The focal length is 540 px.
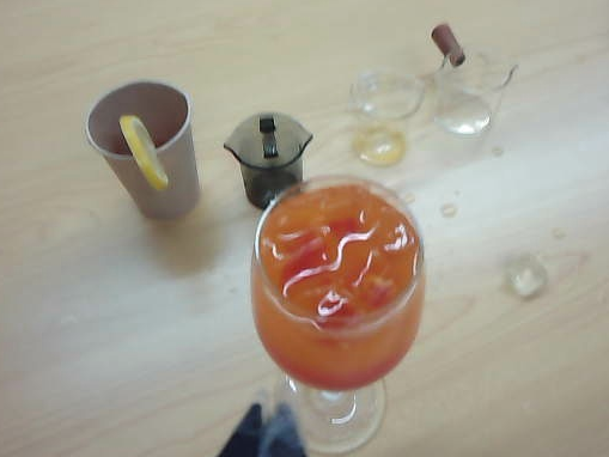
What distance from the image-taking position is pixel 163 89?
40.8 centimetres

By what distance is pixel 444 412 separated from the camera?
0.37 m

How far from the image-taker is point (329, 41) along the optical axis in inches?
22.56

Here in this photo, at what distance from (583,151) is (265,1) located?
0.37 metres

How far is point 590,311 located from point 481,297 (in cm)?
7.9

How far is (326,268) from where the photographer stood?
20.0 cm

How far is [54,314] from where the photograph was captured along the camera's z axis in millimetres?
412

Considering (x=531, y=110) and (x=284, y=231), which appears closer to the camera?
(x=284, y=231)

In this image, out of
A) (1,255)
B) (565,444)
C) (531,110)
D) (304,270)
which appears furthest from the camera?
(531,110)

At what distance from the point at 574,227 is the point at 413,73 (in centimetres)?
21.8

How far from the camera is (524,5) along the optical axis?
59.8 cm

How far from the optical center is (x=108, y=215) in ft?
1.50

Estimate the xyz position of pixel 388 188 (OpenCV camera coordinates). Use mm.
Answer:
(73, -35, 466)

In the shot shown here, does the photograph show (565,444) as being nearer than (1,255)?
Yes

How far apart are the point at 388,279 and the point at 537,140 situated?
36.1 centimetres

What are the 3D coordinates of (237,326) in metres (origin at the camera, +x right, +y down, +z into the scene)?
(-0.049, 0.071, 0.403)

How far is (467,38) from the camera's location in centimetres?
56.9

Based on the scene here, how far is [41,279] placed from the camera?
1.405ft

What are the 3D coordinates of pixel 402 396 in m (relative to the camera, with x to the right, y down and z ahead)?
(0.067, 0.114, 0.372)

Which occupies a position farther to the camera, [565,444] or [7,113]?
[7,113]

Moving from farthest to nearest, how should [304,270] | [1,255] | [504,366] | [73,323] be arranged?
[1,255]
[73,323]
[504,366]
[304,270]

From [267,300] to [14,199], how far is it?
35.8 cm

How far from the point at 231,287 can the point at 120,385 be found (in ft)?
0.33
